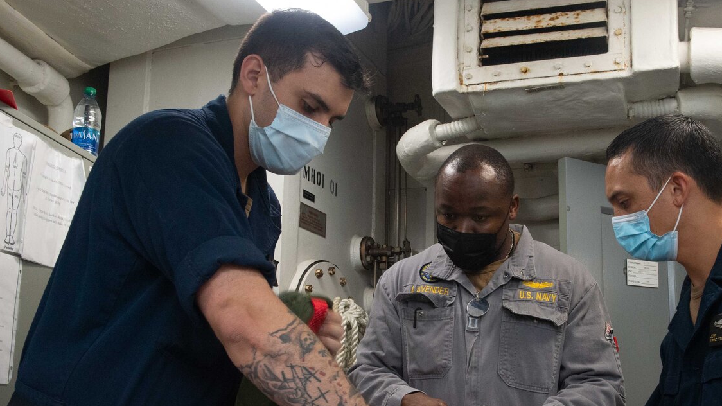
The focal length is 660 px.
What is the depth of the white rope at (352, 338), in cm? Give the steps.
Opposite edges: (343, 298), (348, 371)
True size ~ 33.2 cm
Apparent size = sqrt((348 - 343)**2 + (371 - 298)**2) = 73 px
Depth = focal length * true size / apparent size = 660 * 33.2 / 73 = 300.2 cm
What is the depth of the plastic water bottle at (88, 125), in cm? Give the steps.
Opposite edges: (91, 86), (83, 149)
True size ~ 26.6 cm
Apparent size = sqrt((91 - 83)**2 + (149 - 86)**2) = 64 px
Depth = focal length * true size / apparent size = 660 * 26.6 / 64 = 274.3 cm
